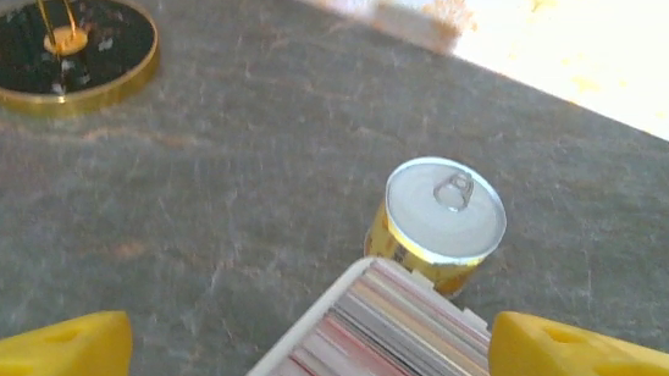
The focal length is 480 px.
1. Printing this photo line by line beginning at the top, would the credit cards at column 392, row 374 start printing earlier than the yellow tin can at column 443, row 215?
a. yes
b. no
b. no
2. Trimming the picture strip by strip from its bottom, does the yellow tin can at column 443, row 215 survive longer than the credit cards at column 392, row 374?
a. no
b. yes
b. yes
